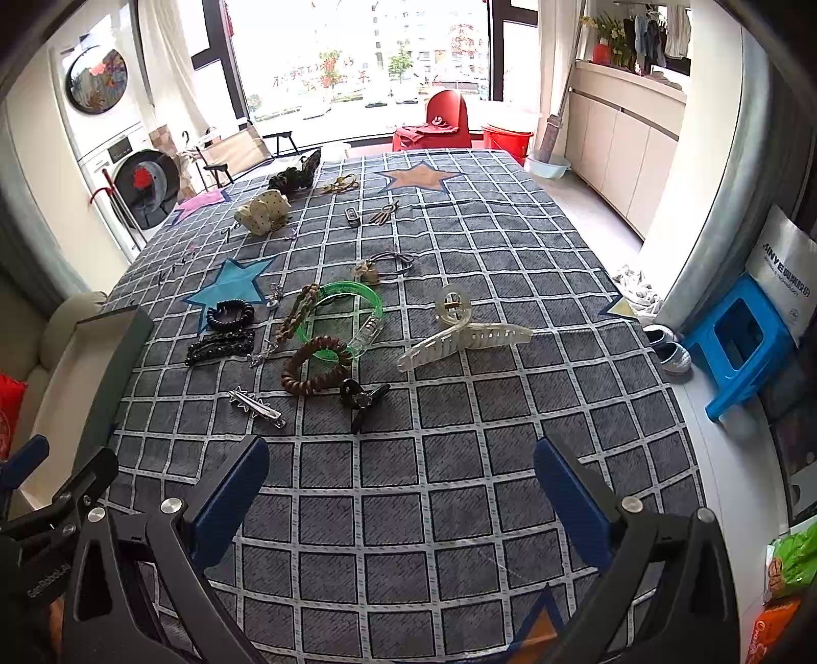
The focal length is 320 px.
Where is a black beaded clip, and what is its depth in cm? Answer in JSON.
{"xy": [356, 397], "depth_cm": 21.3}
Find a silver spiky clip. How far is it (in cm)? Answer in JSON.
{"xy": [239, 397], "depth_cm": 23.1}
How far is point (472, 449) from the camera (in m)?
0.199
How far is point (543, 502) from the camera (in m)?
0.171
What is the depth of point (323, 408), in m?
0.227
